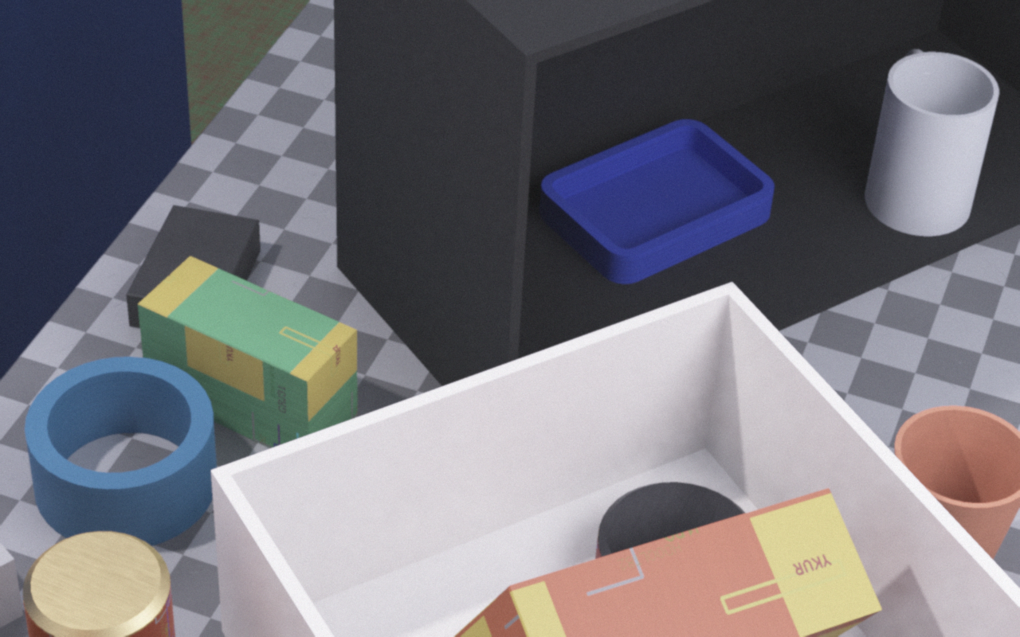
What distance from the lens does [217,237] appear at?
1.317 m

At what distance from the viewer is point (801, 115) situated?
1.465 meters

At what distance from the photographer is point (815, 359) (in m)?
1.300

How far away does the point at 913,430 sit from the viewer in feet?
3.767

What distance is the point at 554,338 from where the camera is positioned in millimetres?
1295

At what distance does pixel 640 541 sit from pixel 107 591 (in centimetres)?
29.0

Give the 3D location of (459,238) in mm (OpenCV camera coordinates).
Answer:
(-27, -43, 1180)

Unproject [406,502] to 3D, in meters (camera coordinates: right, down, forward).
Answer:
(-0.053, 0.094, 1.130)

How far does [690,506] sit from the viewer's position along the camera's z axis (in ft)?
3.796

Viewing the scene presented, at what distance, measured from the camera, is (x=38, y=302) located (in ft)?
5.833

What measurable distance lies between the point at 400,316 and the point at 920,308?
31.8 cm

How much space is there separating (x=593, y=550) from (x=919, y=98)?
39.7 cm

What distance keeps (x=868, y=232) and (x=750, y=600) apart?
42.5cm

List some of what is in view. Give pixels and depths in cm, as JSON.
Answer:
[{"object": "tray", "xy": [655, 201], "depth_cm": 138.8}]

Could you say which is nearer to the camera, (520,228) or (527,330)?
(520,228)

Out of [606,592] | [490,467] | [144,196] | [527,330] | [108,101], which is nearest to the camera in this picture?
[606,592]

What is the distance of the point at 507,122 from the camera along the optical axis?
1087 mm

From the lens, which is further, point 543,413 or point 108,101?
point 108,101
